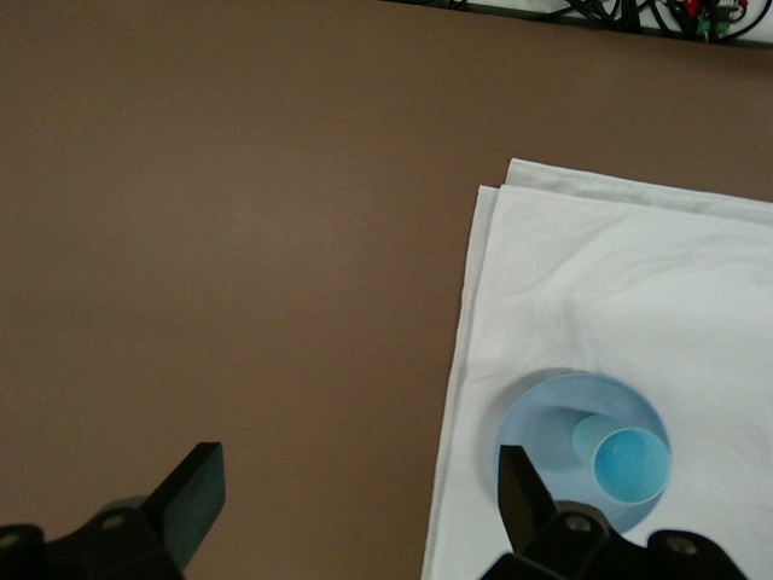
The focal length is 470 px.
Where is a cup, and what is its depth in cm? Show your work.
Location: (631, 464)
Edge pixels: (607, 493), (630, 426)
Size in pixels = √((630 - 607)² + (493 - 426)²) = 71 px
Actual size ≈ 7.2 cm
Depth = focal length × actual size / size in pixels = 470 × 7.2 / 71 = 47.7 cm
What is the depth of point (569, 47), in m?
0.520
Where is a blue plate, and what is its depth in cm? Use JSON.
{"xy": [544, 412], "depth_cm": 53.0}
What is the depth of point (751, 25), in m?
0.509
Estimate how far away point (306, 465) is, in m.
0.549
